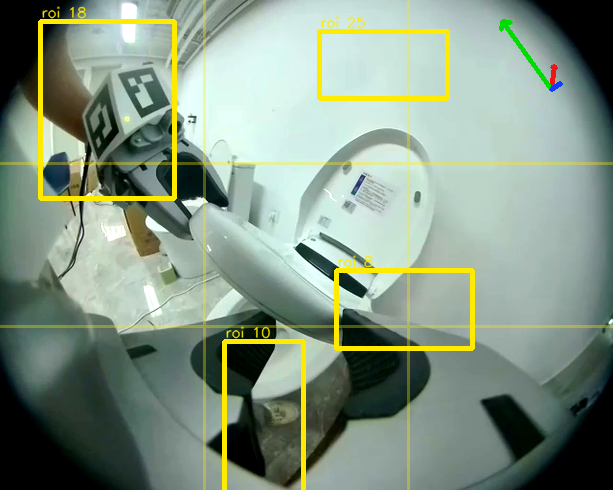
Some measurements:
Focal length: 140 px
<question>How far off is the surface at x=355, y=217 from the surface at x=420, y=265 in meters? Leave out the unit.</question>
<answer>0.336</answer>
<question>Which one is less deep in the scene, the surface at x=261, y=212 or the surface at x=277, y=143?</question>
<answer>surface at x=277, y=143</answer>
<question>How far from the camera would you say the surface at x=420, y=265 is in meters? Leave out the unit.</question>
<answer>0.496</answer>
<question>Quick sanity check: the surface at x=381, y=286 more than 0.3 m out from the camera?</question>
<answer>yes</answer>
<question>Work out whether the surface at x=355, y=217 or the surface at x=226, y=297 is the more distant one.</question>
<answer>surface at x=355, y=217</answer>
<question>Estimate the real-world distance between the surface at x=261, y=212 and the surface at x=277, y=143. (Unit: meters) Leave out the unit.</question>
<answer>0.453</answer>
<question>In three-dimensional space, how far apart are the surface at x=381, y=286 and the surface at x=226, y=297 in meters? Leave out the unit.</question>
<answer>0.501</answer>
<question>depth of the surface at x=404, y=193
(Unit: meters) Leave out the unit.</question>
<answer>0.408</answer>
